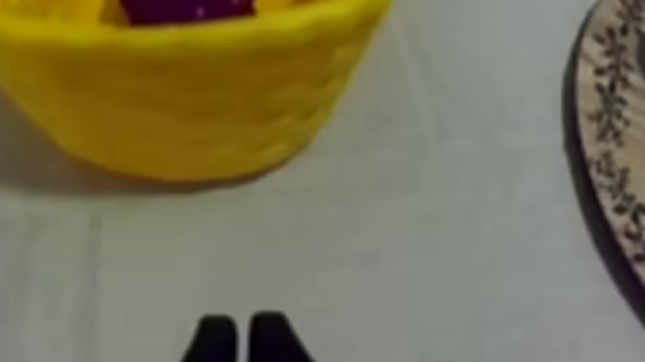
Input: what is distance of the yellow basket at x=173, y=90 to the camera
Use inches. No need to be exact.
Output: 10 inches
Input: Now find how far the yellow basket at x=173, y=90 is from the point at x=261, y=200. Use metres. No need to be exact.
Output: 0.09 metres
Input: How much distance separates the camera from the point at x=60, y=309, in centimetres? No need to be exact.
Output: 31 centimetres
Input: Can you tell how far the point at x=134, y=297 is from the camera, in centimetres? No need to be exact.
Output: 31 centimetres
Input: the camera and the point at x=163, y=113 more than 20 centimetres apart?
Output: yes
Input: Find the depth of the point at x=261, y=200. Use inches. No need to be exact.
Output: 13 inches
